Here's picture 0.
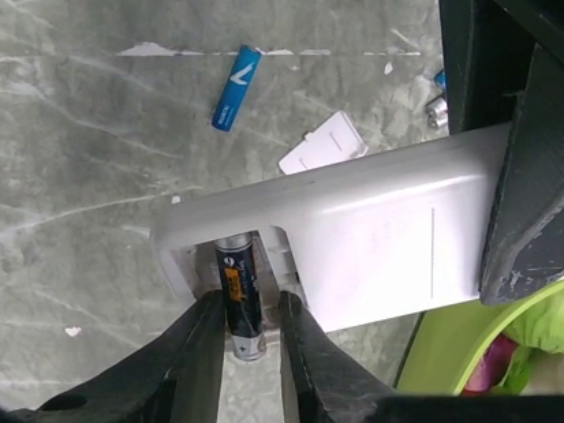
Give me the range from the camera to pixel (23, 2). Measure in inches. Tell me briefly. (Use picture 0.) Pixel (23, 2) is at a depth of 8.3 inches.
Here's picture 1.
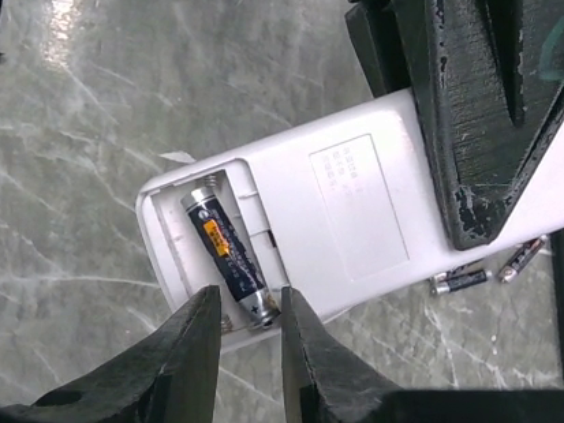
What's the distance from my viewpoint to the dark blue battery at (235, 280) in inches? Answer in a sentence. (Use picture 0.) The dark blue battery at (235, 280) appears at a camera distance of 5.4 inches.
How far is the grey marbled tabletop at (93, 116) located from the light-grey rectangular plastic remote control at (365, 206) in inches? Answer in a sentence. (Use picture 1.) The vector from the grey marbled tabletop at (93, 116) to the light-grey rectangular plastic remote control at (365, 206) has a length of 8.5 inches.
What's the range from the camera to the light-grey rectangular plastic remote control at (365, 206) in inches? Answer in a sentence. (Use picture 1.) The estimated depth of the light-grey rectangular plastic remote control at (365, 206) from the camera is 5.9 inches.
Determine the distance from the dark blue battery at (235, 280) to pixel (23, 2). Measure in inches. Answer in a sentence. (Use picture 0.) distance from the dark blue battery at (235, 280) to pixel (23, 2) is roughly 6.1 inches
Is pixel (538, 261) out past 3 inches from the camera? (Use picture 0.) Yes
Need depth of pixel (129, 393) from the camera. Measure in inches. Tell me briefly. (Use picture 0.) The picture puts pixel (129, 393) at a depth of 3.0 inches.
